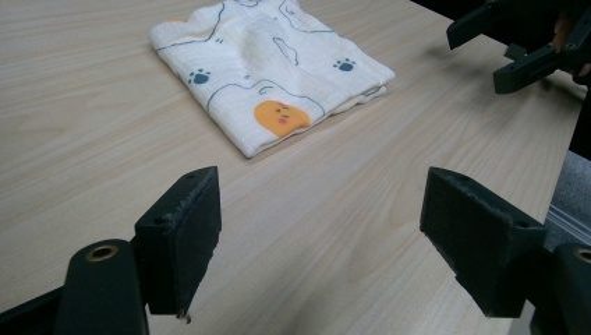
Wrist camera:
Q1. Please compare the spot at [59, 145] and the spot at [413, 122] and say which is nearer to the camera. Reply in plain English.
A1. Pretty sure it's the spot at [59, 145].

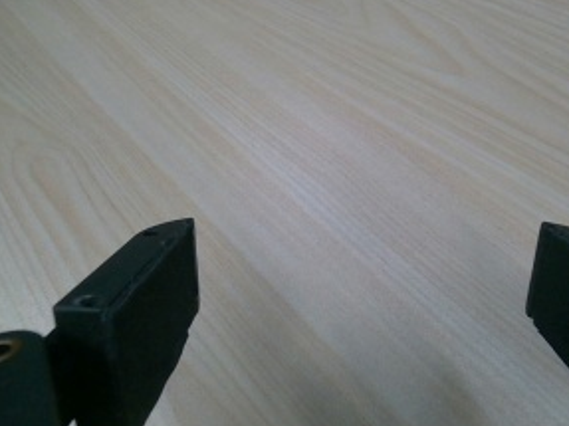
Q2. Please compare the spot at [159, 310] and the spot at [423, 96] and say which is nearer to the camera. Reply in plain English.
A2. Pretty sure it's the spot at [159, 310].

